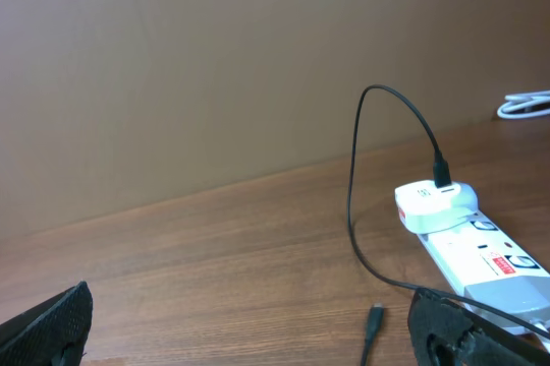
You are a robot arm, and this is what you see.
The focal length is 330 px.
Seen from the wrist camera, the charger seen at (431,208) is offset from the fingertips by 0.172 meters right.
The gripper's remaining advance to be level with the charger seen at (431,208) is 0.205 meters.
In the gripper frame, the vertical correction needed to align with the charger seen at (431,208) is 0.083 meters down.
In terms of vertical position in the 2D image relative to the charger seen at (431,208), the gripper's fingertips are further down.
